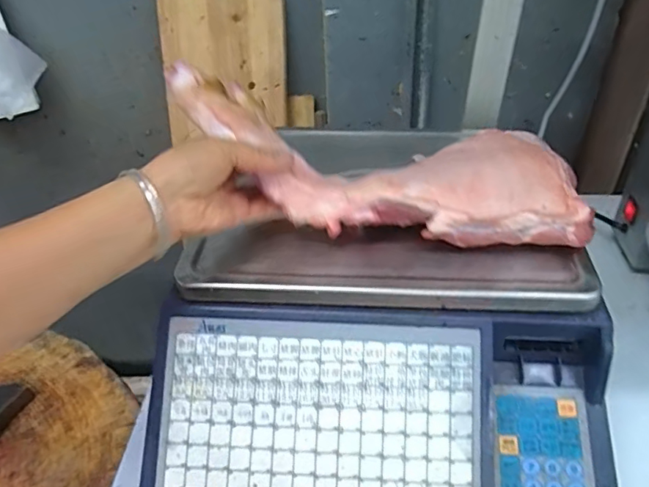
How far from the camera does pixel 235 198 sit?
443 mm

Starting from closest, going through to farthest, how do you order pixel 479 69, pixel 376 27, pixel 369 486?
1. pixel 369 486
2. pixel 479 69
3. pixel 376 27

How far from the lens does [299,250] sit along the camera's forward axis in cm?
46.3

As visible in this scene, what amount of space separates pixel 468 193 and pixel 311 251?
14.5 cm

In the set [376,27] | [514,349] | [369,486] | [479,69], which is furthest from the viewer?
[376,27]

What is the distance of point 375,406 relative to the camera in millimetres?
405

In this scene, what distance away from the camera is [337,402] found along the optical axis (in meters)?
0.409

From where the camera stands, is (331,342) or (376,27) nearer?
(331,342)

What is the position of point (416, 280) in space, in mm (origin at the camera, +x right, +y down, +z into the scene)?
(76, 30, 418)

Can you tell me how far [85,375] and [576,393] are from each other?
63.3cm

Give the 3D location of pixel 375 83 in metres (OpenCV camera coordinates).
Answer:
(0.088, -0.272, 0.866)

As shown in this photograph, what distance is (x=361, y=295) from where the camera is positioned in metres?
0.418

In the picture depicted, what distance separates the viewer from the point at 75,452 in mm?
647

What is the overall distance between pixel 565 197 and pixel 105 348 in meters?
1.015

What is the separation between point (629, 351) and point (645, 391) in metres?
0.053

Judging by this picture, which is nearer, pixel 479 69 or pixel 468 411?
pixel 468 411

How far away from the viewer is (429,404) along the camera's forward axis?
0.400 meters

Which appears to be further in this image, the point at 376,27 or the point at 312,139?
the point at 376,27

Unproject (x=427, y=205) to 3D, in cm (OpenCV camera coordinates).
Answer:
(8.5, -3.1, 41.9)

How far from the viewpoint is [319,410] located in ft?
1.343

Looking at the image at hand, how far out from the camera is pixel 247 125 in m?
0.442

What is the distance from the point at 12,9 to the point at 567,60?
3.928 feet

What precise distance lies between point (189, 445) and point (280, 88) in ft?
2.250
